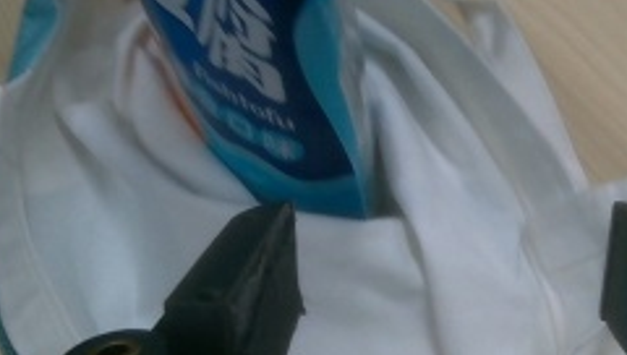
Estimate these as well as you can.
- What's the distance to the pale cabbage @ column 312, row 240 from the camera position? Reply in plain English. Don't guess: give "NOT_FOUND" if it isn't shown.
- NOT_FOUND
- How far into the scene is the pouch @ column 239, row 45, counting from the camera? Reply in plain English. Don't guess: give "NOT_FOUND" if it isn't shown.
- The depth is 155 millimetres.
